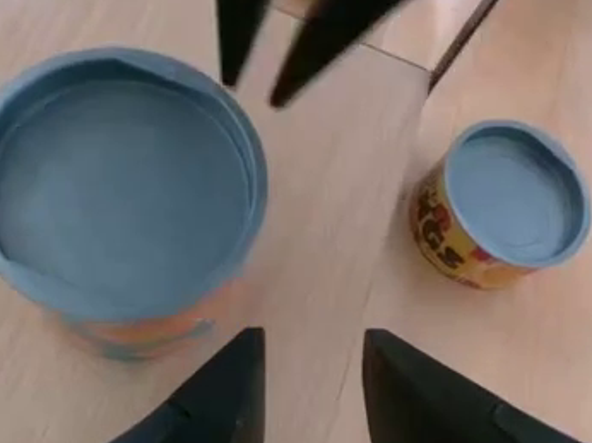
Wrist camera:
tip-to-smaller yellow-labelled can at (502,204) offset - 0.088 meters right, 0.001 meters up and 0.127 meters forward
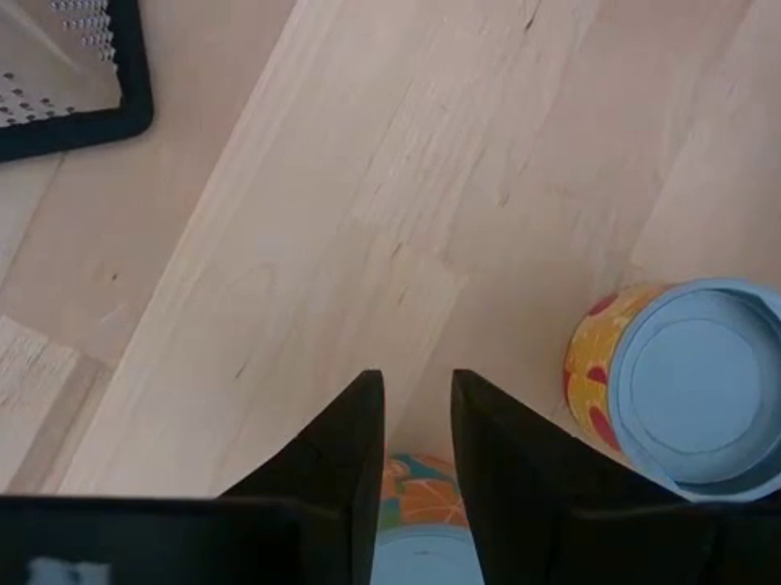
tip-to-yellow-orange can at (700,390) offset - 0.090 meters right, 0.024 meters down and 0.042 meters forward
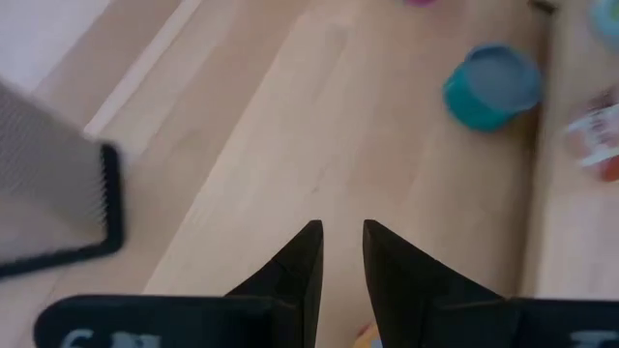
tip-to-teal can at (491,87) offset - 0.131 meters right, 0.038 meters up and 0.158 meters forward
